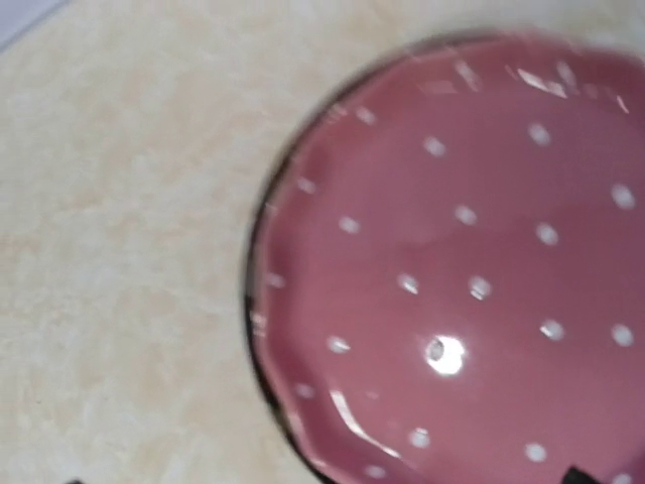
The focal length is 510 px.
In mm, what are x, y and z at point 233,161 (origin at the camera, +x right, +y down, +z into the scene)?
(-52, -50, 313)

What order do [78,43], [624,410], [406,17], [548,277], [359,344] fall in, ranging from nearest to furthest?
[624,410] < [548,277] < [359,344] < [406,17] < [78,43]

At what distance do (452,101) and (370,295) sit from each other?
9.0 cm

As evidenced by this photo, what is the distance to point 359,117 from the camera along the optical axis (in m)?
0.223

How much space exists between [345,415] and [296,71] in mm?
205

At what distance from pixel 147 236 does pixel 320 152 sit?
159 millimetres

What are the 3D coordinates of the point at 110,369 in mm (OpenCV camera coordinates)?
(-139, 85, 325)

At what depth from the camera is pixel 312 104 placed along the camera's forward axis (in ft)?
0.975

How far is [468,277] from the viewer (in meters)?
0.193

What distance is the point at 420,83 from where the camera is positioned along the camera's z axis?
214 millimetres

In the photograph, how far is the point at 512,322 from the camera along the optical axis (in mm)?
182

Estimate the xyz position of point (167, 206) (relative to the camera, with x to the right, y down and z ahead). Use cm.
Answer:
(-9.8, -2.4, 32.9)

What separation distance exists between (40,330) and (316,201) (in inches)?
10.39

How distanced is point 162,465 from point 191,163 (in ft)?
0.628

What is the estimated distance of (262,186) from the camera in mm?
301

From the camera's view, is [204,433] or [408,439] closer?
[408,439]

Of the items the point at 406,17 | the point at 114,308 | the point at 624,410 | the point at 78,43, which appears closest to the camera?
the point at 624,410

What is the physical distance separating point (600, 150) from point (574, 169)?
0.040 feet

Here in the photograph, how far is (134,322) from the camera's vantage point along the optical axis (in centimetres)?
32.4

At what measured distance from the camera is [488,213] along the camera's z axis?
0.640 ft

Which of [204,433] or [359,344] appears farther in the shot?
[204,433]

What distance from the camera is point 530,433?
0.170 metres

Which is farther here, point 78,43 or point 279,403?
point 78,43
